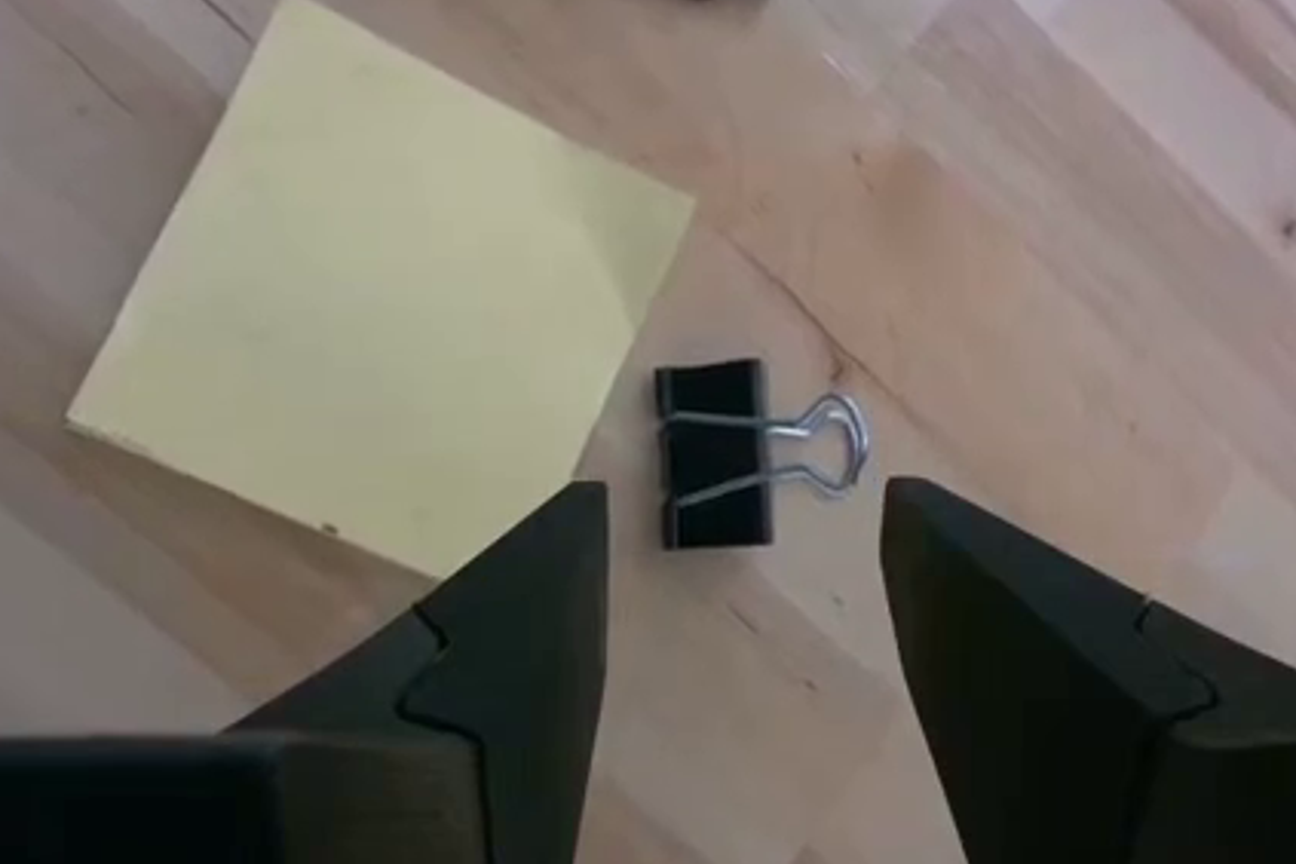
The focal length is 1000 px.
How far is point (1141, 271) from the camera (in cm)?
21.7
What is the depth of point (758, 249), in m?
0.194
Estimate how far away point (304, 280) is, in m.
0.160
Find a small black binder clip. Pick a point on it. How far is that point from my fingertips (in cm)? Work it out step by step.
Where the fingertips would meet: pixel (769, 535), depth ≈ 10.9 cm
Small black binder clip: pixel (721, 430), depth ≈ 17.7 cm
Forward = object depth - fingertip depth = 17.7 - 10.9 = 6.8 cm
Right of the fingertips ≈ -0.2 cm
Down from the fingertips ≈ -0.7 cm
Straight-line distance = sqrt(forward^2 + right^2 + down^2) = sqrt(6.8^2 + (-0.2)^2 + (-0.7)^2) = 6.8 cm
